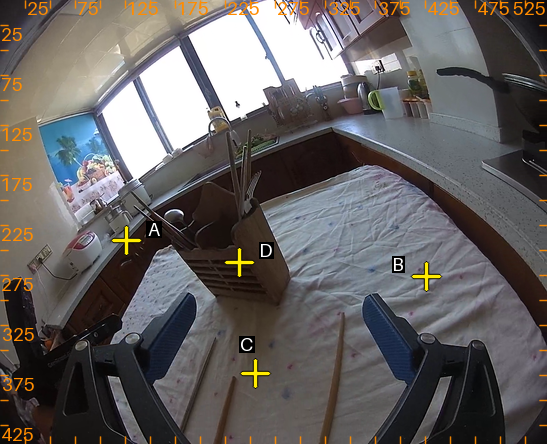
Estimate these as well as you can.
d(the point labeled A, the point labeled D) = 127 centimeters
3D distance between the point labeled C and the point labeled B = 25 centimeters
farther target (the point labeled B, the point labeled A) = the point labeled A
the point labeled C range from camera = 22 centimeters
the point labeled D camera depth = 26 centimeters
